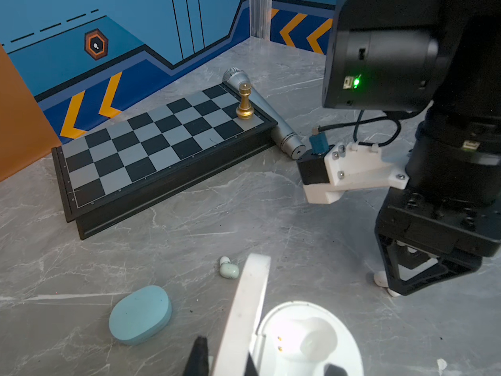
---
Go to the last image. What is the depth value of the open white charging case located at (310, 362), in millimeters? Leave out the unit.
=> 102
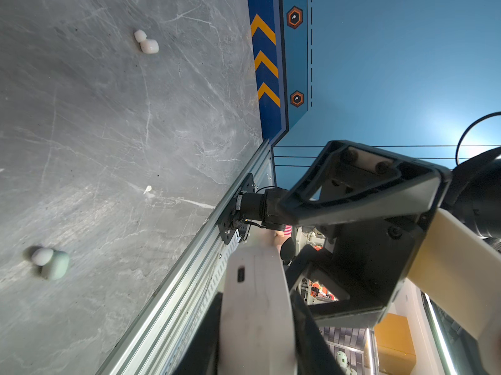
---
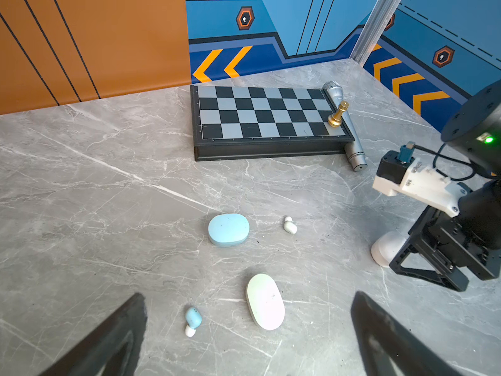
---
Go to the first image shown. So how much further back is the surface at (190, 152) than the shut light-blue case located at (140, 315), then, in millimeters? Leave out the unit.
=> 135
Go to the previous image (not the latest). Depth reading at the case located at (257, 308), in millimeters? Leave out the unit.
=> 72
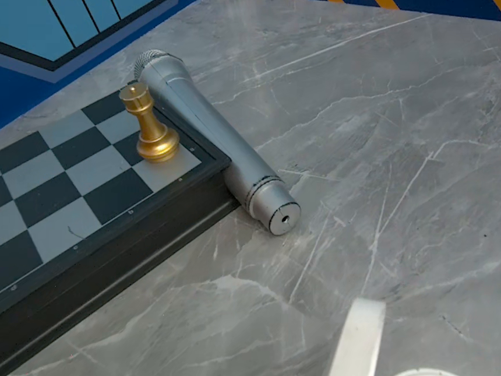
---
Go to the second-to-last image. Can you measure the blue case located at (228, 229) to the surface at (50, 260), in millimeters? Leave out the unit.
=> 229
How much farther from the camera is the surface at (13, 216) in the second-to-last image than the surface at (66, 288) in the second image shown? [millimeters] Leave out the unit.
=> 91
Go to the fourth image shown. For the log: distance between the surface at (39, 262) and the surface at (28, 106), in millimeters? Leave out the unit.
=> 313
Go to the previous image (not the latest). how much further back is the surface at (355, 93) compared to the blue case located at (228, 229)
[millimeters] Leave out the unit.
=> 289
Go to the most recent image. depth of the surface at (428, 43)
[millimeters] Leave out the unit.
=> 390
